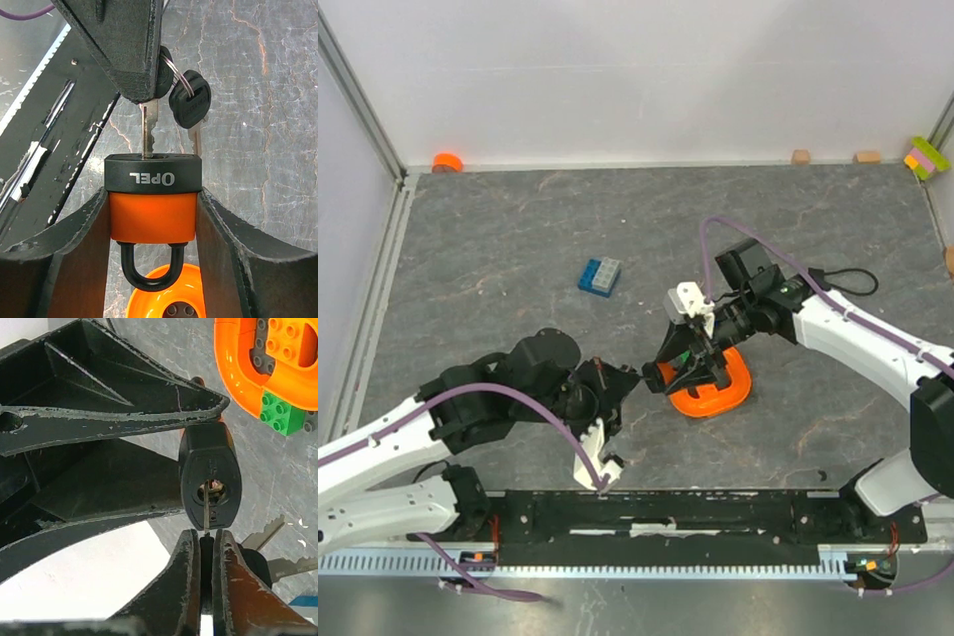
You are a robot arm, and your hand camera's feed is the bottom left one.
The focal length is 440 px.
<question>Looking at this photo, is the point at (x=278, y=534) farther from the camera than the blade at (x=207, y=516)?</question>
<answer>Yes.</answer>
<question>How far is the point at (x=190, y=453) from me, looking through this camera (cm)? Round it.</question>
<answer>16 cm.</answer>
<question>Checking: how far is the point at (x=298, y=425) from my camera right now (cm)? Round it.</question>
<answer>34 cm.</answer>
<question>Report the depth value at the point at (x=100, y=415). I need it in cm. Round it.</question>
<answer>17 cm.</answer>
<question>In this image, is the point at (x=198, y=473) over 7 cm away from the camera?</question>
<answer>Yes.</answer>
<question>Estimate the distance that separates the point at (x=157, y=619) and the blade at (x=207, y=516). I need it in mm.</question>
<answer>103 mm.</answer>
